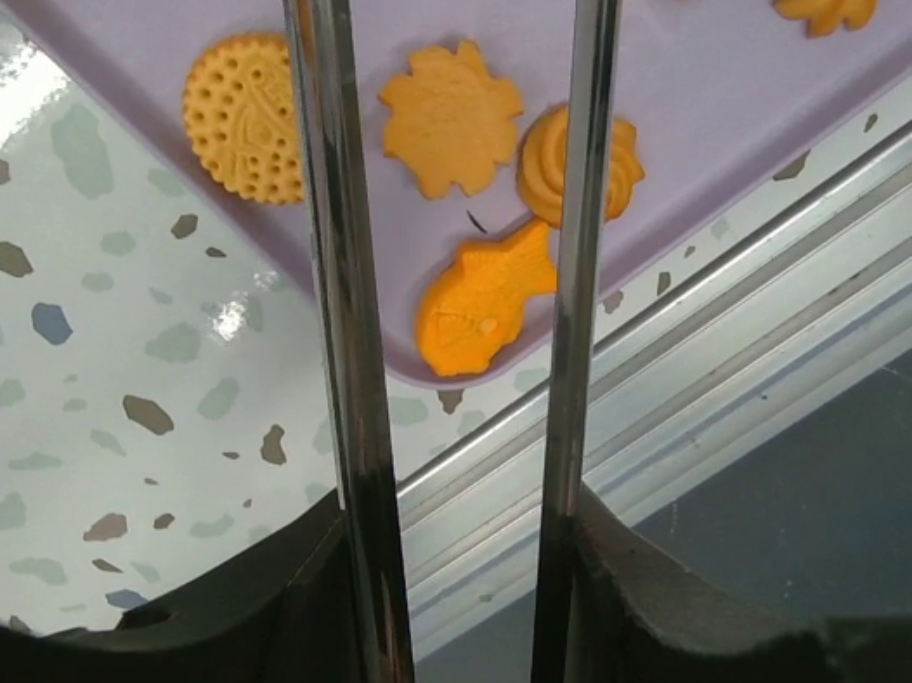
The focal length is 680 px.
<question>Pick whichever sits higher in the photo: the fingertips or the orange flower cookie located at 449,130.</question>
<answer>The orange flower cookie located at 449,130.</answer>
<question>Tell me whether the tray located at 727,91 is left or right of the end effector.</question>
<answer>Right.</answer>
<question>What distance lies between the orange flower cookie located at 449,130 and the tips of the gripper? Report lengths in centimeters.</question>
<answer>About 10.9 centimeters.</answer>
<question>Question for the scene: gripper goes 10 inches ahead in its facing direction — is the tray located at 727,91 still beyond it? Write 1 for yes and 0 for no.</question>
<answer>0</answer>
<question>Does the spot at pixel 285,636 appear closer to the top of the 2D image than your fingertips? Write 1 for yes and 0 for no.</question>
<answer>0.</answer>
